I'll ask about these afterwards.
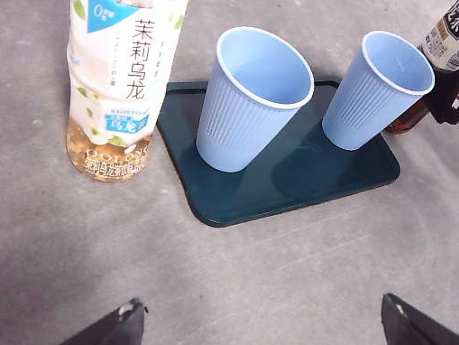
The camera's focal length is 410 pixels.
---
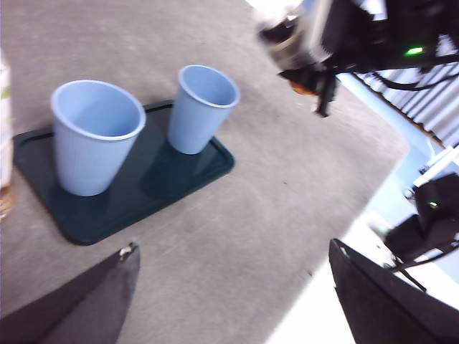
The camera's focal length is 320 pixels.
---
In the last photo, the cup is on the left.
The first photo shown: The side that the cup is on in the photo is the right.
